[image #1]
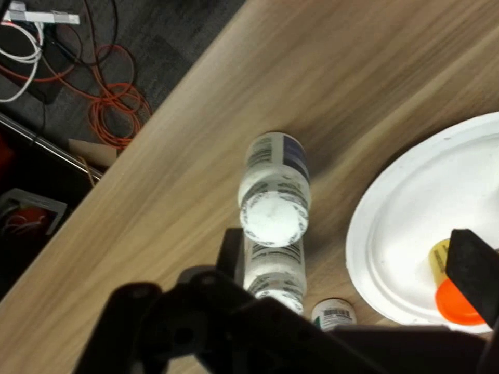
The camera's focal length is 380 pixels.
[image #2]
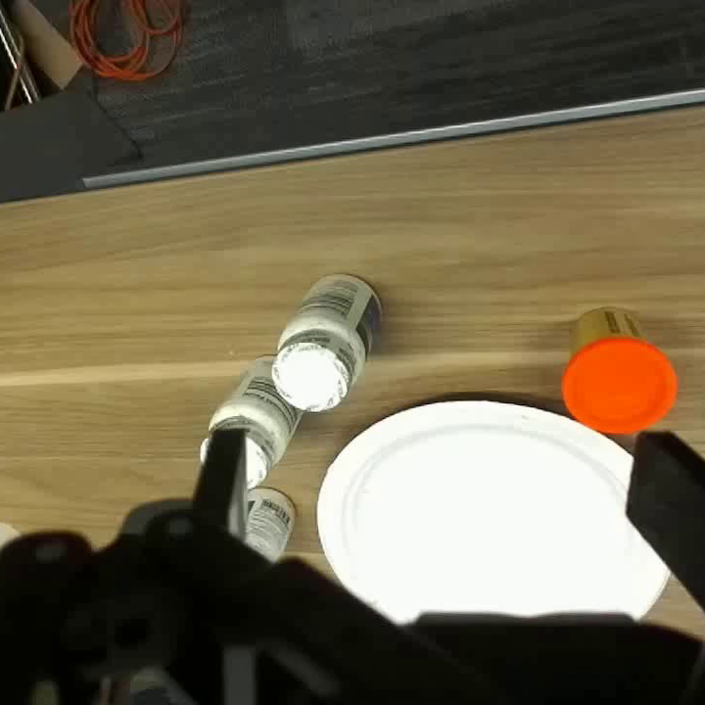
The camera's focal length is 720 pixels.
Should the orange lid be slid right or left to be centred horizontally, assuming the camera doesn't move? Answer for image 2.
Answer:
left
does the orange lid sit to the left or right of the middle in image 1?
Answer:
right
